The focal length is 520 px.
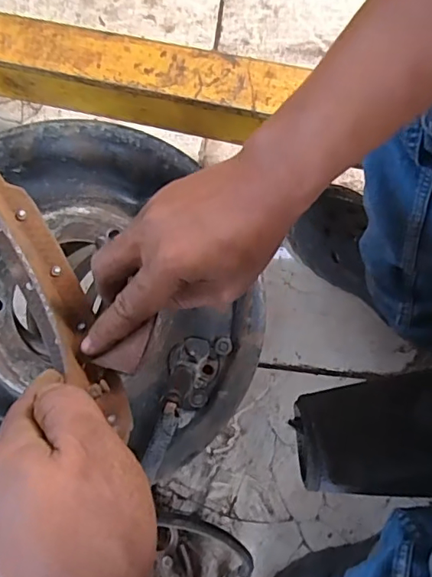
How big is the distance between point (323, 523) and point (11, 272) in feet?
1.475

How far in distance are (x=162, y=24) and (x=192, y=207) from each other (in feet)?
2.053

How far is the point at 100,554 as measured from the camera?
0.176 m

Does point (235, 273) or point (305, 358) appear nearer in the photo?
point (235, 273)

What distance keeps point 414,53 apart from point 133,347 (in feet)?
0.710

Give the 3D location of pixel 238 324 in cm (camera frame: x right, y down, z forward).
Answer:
(1.7, 2.7, 38.8)

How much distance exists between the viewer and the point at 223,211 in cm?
28.5

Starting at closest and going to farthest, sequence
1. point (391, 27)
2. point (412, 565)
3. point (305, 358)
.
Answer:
point (391, 27), point (412, 565), point (305, 358)

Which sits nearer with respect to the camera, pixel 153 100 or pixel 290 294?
pixel 153 100

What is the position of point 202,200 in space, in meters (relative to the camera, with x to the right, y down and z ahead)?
(-0.008, -0.050, 0.292)

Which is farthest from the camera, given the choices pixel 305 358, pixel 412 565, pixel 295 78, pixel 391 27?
pixel 305 358

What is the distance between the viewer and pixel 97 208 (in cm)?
39.2

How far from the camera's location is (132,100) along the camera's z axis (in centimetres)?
58.9

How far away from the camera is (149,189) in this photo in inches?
16.16

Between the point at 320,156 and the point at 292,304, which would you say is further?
the point at 292,304

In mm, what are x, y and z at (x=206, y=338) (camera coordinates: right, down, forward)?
(-7, 37, 388)

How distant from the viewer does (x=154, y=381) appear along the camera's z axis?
1.239ft

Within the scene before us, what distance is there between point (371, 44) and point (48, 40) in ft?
1.476

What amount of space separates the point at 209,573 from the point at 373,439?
27.7 cm

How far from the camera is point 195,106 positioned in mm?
572

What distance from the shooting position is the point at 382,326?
2.151 feet

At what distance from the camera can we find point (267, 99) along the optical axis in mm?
563

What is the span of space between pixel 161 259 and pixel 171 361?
121 millimetres
